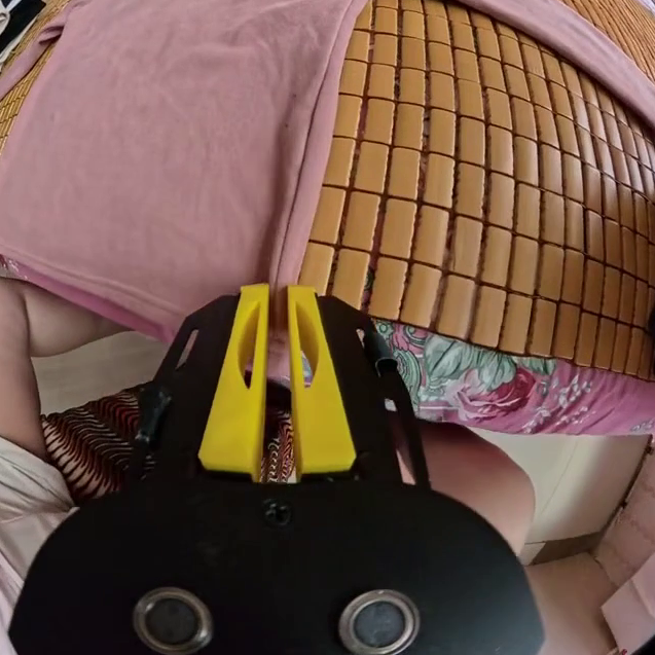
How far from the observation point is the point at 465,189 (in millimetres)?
174

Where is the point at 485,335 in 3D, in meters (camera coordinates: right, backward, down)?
(0.107, -0.183, 0.008)

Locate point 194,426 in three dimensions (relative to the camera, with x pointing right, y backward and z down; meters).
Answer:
(-0.032, -0.065, 0.025)

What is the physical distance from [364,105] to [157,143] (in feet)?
0.559

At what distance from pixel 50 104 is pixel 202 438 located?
440mm

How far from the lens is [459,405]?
0.210 meters

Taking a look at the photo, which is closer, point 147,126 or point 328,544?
point 328,544

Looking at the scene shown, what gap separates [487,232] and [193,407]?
0.199 m

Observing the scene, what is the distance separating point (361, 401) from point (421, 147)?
0.182m

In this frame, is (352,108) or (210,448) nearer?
(210,448)

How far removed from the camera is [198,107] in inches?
6.82

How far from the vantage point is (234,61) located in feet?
0.541

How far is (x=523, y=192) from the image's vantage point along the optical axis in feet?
0.561

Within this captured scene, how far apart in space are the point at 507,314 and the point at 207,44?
0.331m

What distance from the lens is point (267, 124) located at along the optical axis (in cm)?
17.0

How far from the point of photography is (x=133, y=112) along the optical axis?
0.175m

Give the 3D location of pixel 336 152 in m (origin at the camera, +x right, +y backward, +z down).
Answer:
(0.010, -0.176, -0.119)

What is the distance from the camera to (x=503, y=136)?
0.547ft

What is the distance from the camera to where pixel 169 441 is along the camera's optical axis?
6.0 centimetres

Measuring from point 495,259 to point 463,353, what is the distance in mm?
66
